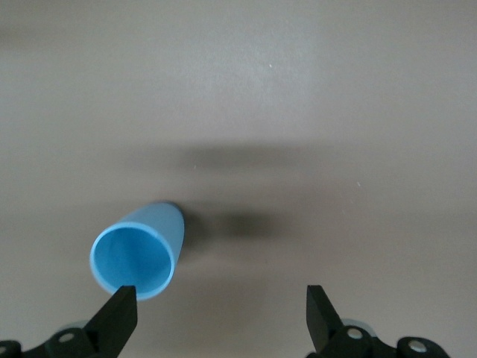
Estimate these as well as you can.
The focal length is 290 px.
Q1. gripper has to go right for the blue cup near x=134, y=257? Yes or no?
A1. No.

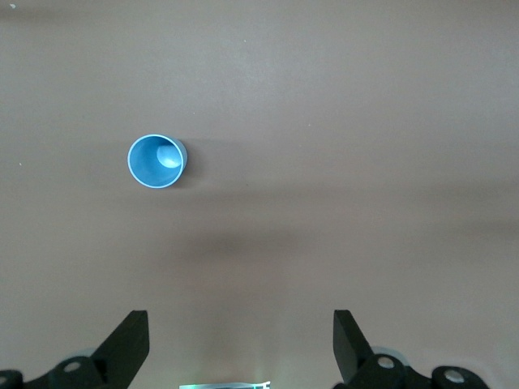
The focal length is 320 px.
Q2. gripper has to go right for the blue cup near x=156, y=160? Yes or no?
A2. No.

